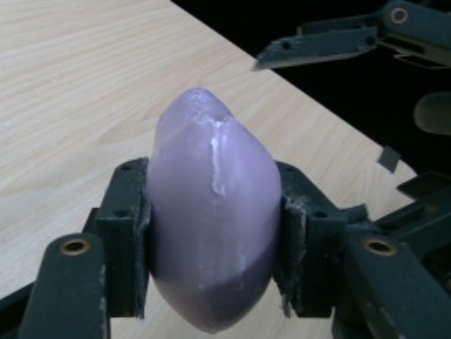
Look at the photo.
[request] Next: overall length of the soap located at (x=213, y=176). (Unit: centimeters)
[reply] 5.8 cm
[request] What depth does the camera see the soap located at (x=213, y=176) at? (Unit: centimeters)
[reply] 7.4 cm
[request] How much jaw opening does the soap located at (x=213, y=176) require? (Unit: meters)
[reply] 0.029 m
